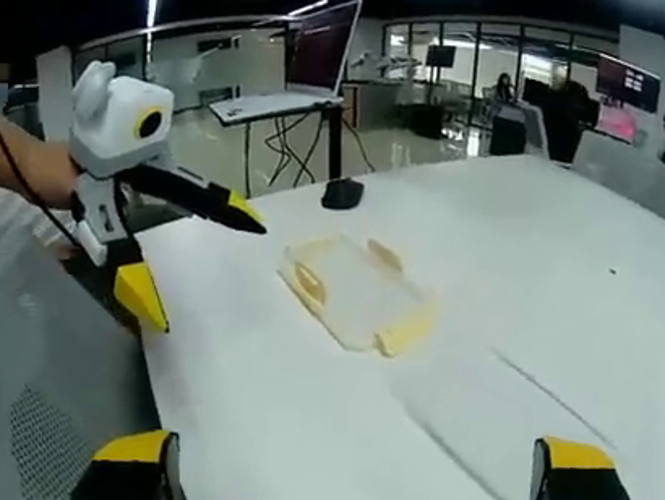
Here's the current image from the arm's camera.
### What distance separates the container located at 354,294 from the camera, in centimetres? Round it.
Around 36cm

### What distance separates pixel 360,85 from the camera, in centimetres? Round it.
Around 431cm

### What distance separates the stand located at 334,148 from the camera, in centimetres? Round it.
Around 94cm

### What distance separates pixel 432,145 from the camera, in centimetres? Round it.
Around 400cm

